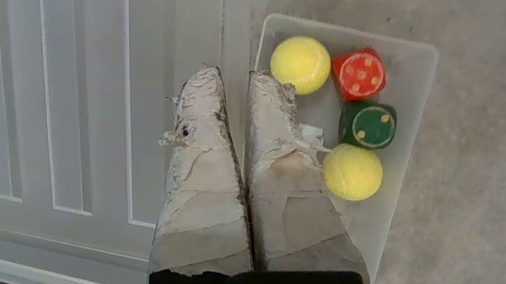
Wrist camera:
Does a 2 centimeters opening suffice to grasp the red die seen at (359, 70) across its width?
No.
